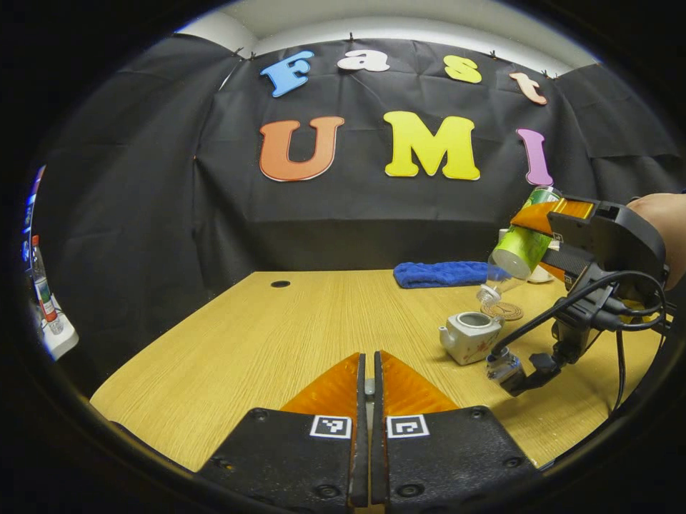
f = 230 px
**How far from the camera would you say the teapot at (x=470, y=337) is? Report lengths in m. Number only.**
0.205

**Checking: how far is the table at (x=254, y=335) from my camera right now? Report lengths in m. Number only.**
0.311

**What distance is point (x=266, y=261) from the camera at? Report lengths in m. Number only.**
0.738

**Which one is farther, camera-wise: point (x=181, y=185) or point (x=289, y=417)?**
point (x=181, y=185)

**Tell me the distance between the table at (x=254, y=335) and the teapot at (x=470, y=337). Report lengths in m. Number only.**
0.296

